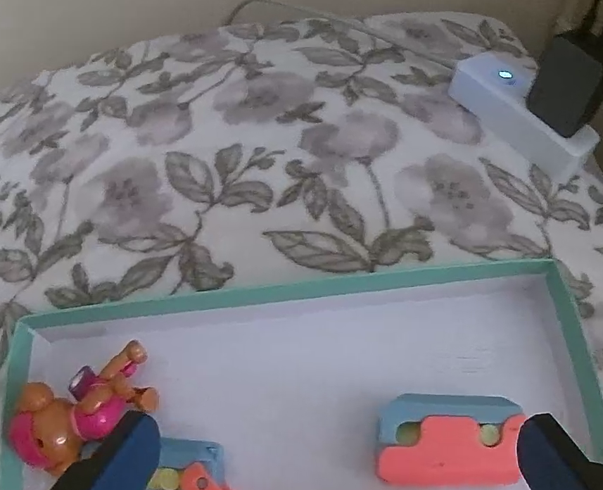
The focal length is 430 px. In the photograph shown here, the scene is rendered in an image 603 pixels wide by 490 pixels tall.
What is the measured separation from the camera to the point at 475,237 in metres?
0.250

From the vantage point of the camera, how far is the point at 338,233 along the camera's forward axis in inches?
10.07

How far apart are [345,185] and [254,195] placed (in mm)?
58

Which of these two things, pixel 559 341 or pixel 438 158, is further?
pixel 438 158

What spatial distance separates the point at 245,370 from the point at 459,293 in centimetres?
12.1

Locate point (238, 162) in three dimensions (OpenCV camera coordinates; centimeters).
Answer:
(-4.3, -5.6, 28.9)

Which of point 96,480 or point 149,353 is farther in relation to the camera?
point 149,353

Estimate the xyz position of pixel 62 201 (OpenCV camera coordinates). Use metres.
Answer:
(-0.177, -0.036, 0.286)

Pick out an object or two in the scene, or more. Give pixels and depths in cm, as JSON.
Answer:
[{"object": "coral-and-blue block", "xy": [444, 443], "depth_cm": 16.6}, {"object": "teal tray", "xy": [300, 285], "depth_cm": 20.6}]

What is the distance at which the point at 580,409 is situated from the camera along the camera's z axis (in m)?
0.175

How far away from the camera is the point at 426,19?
1.274 ft

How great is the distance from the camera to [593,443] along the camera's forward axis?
0.161 meters

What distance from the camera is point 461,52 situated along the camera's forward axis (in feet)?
1.173

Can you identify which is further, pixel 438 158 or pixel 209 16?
pixel 209 16

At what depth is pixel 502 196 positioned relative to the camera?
0.869 feet

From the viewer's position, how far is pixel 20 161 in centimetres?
31.8

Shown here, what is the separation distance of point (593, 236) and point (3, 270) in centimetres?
41.4

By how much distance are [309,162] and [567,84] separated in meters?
0.181
